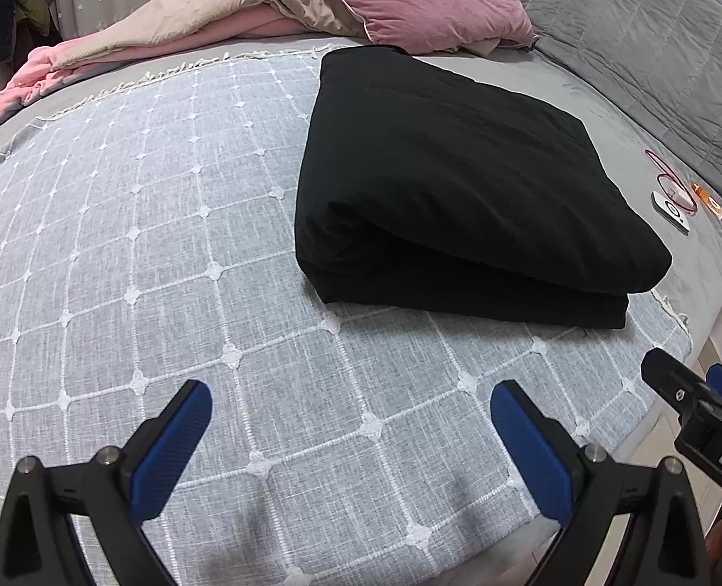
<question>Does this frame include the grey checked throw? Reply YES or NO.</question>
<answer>YES</answer>
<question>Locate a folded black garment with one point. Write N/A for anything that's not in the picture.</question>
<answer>(449,186)</answer>
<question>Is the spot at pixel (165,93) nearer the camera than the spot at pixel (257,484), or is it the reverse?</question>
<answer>The spot at pixel (257,484)</answer>
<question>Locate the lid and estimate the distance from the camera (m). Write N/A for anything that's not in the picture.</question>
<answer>N/A</answer>
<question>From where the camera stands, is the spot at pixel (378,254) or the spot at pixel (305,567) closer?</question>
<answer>The spot at pixel (305,567)</answer>
